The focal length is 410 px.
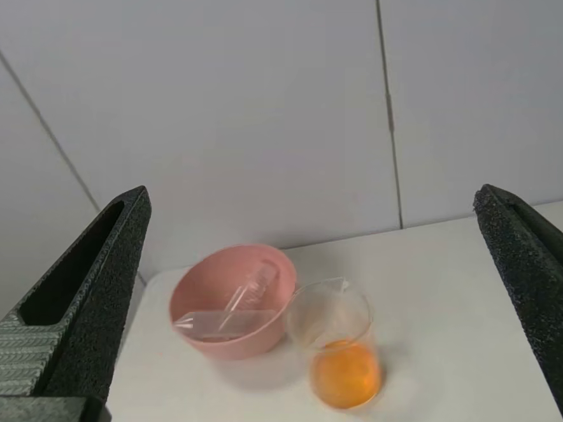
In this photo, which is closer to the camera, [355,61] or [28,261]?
[355,61]

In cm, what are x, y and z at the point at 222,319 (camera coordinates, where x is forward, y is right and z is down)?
(46.9, -6.7, 12.4)

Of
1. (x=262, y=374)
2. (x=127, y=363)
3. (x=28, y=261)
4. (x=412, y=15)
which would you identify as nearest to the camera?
(x=412, y=15)

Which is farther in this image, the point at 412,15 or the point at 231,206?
the point at 231,206

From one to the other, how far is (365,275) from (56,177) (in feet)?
1.377

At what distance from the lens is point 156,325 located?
557mm

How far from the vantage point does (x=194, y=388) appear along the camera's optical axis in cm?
46.5

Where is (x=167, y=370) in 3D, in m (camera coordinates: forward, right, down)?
(0.493, -0.137, 0.192)

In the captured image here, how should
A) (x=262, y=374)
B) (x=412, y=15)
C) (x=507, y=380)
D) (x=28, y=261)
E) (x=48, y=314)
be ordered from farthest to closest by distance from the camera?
(x=28, y=261), (x=262, y=374), (x=412, y=15), (x=507, y=380), (x=48, y=314)

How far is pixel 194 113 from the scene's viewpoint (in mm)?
482

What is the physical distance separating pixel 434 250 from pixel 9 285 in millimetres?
645

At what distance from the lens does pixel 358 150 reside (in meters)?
0.510

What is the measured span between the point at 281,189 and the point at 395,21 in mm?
239

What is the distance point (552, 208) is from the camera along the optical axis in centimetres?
53.8

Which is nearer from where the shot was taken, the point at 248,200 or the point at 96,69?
the point at 96,69

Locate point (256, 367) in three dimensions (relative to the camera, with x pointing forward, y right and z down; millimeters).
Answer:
(468, -29, 179)

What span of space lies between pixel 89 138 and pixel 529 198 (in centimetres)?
57.3

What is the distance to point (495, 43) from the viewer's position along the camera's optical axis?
432 mm

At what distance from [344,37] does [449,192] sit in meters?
0.249

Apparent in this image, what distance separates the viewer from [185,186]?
0.541m

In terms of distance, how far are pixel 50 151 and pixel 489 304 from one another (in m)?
0.550

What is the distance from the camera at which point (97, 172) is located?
0.526m

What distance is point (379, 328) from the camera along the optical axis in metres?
0.464
